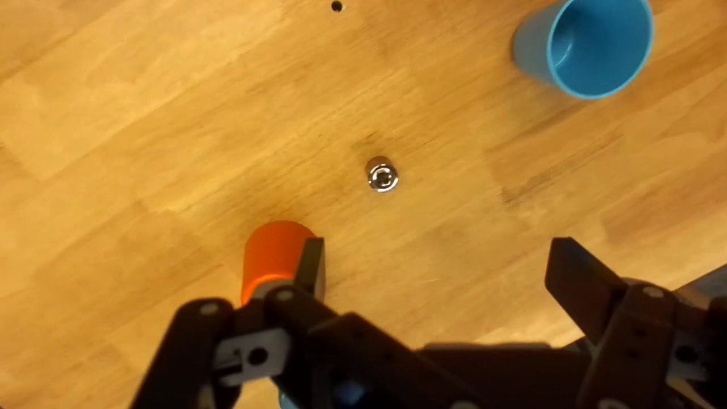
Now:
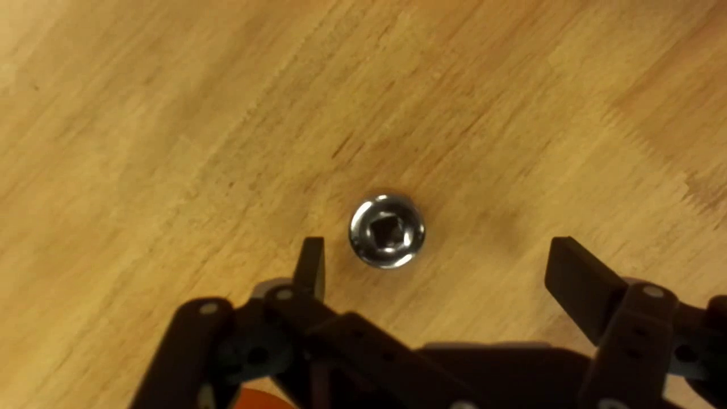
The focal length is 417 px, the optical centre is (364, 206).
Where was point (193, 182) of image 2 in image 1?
[303, 129]
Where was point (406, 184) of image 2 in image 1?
[394, 158]
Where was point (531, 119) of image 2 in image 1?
[452, 147]
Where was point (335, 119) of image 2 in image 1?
[374, 122]
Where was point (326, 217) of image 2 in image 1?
[356, 162]
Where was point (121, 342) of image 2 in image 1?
[247, 189]
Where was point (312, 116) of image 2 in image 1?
[364, 117]
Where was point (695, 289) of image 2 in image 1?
[490, 231]
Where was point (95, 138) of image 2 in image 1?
[264, 96]
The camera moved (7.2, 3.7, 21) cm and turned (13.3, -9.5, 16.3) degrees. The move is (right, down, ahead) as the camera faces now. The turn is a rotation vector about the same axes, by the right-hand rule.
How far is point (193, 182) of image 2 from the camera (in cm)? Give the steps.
Same point in image 1: (303, 129)
Lens distortion: small
Corrected for the turn = (303, 129) rotated by (-13.3, 9.5, -16.3) degrees = (367, 236)
Shift in x = 367 - 193 = 174 px
Pixels from centre = 367 - 364 = 3 px
Depth = (focal length * move right - pixels from centre * move ahead) / shift = (417 * 7.2 - 3 * 21) / 174 = (3002.4 - 63) / 174 = 2939.4 / 174 = 16.9 cm
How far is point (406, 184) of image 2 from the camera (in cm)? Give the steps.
Same point in image 1: (394, 158)
Lens distortion: small
Corrected for the turn = (394, 158) rotated by (-13.3, 9.5, -16.3) degrees = (463, 237)
Shift in x = 463 - 406 = 57 px
Pixels from centre = 463 - 364 = 99 px
Depth = (focal length * move right - pixels from centre * move ahead) / shift = (417 * 7.2 - 99 * 21) / 57 = (3002.4 - 2079) / 57 = 923.4 / 57 = 16.2 cm
